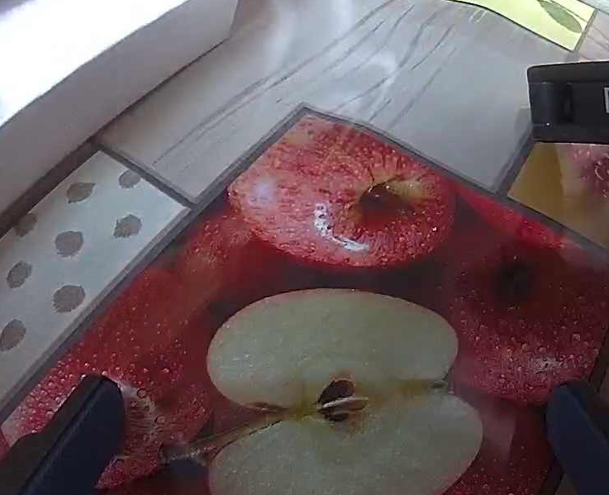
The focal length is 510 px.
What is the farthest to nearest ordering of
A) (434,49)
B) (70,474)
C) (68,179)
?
(434,49)
(68,179)
(70,474)

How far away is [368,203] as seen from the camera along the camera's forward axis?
14.4 centimetres

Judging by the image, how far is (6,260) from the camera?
139 mm

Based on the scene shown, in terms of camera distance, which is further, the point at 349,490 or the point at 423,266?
the point at 423,266

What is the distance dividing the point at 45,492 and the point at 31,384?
0.172ft

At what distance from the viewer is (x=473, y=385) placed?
112mm

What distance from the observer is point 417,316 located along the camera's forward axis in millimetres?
123

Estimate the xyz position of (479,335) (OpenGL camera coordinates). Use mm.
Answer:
(43, -22, -119)

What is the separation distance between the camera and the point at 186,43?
174 millimetres

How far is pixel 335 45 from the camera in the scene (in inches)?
7.56

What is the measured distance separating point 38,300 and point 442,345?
0.110 metres

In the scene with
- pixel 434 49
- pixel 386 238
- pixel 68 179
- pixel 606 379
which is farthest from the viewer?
pixel 434 49

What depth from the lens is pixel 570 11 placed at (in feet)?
0.680

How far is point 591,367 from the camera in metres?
0.112

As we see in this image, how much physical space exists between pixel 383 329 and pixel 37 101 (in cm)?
11.5

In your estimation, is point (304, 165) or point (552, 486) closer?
point (552, 486)

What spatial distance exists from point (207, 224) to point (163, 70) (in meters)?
0.071

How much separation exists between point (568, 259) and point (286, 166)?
0.088 m

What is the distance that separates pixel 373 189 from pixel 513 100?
70mm

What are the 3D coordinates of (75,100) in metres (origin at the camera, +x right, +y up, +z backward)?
(-0.073, 0.046, -0.145)

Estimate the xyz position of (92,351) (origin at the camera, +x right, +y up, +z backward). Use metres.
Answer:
(-0.055, -0.027, -0.121)

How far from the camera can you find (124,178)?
15.6cm

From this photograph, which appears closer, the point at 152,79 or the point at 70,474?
the point at 70,474
